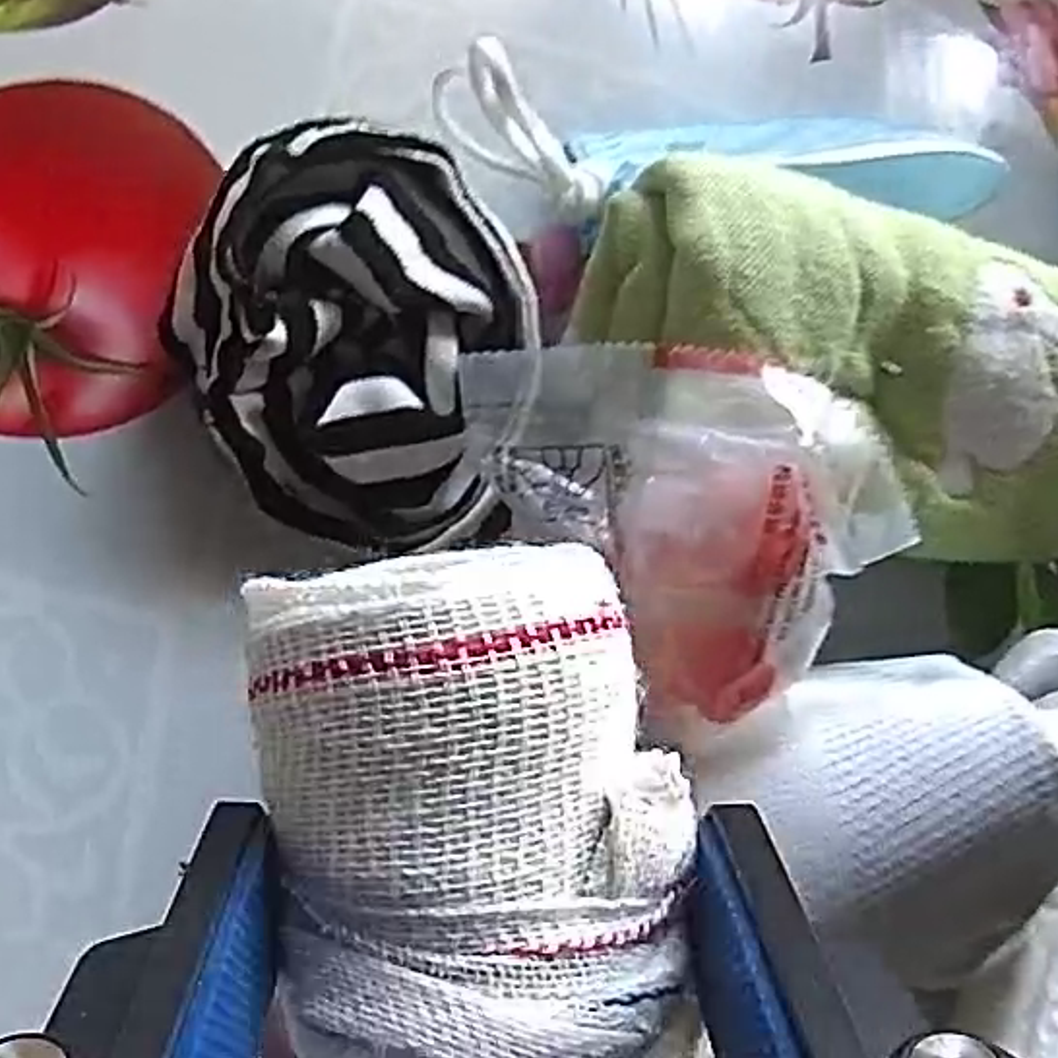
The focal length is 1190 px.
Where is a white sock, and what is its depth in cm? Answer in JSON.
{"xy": [890, 807], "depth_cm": 16.4}
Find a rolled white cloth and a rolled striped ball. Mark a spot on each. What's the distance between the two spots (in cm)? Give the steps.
Rolled white cloth: at (464, 903), depth ~ 10.3 cm
Rolled striped ball: at (347, 342), depth ~ 18.0 cm
Offset in the image plane ~ 6.5 cm
Depth offset = 18.0 - 10.3 = 7.7 cm
Distance = sqrt(offset in the image plane**2 + depth offset**2) = sqrt(6.5**2 + 7.7**2) = 10.1 cm
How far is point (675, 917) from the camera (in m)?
0.111
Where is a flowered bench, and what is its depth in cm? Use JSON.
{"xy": [18, 632], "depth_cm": 17.5}
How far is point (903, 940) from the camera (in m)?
0.169
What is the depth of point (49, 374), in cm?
18.5
